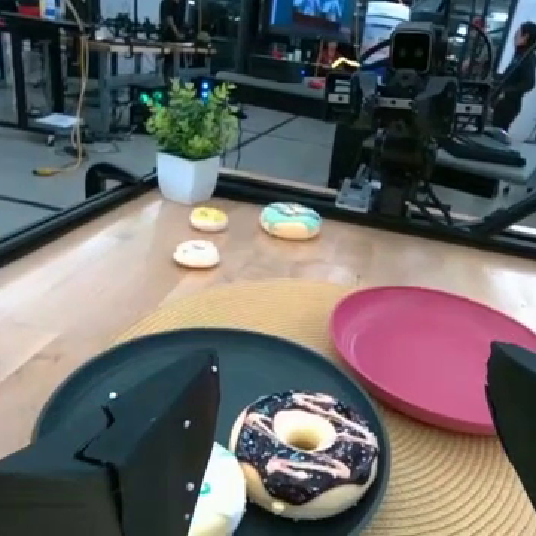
> If a cloth were dragged sideways across the view toward the right, which would be the final one it met, the white donut @ column 197, row 253 or the chocolate-iced donut @ column 305, row 447?
the chocolate-iced donut
> If the camera were rotated 180 degrees about its viewing axis, would the white donut @ column 197, row 253 appear to the left of the gripper?
no
> Is the red plate @ column 414, row 334 closer to the image's right edge than to its left edge?
yes
> Sorting by position in the frame with the highest in the image listed first, which of the chocolate-iced donut @ column 305, row 447 or the white donut @ column 197, row 253 comes first?
the white donut
